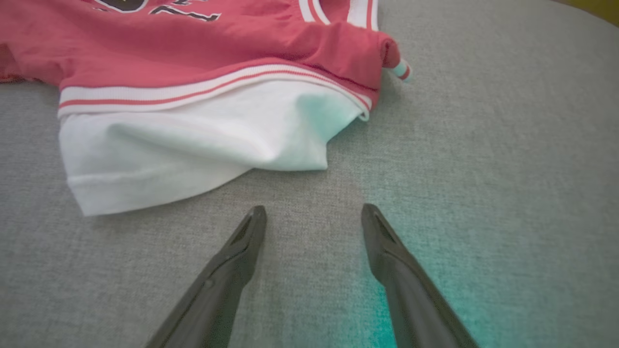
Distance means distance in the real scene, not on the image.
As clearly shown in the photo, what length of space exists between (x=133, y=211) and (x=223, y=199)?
40mm

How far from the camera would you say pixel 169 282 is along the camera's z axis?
0.093 metres

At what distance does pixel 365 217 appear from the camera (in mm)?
97

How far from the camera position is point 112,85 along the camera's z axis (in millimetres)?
123

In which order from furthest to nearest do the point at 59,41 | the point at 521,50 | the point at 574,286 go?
the point at 521,50
the point at 59,41
the point at 574,286

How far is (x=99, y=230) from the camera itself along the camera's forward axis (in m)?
0.101

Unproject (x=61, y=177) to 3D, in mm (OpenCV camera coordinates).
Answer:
(-121, -8, 111)

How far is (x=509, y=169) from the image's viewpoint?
116 mm

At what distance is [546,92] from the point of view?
0.480 ft

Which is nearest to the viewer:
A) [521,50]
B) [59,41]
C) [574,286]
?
[574,286]

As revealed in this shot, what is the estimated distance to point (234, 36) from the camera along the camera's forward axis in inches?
5.03

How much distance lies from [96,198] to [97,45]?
114 millimetres

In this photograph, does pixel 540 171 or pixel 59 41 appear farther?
pixel 59 41

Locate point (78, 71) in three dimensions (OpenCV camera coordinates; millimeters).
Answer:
(-128, -68, 125)

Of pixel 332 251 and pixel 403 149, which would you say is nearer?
pixel 332 251

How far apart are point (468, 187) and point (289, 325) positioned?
0.330ft

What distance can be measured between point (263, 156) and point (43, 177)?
11.3cm

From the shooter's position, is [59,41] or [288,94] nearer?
[288,94]

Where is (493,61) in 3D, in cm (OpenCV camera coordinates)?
(12.8, -9.2, 16.0)

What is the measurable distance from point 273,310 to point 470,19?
0.264 metres

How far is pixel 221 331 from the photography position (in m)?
0.064

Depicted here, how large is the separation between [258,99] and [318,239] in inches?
2.78

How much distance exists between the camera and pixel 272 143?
10.2 centimetres
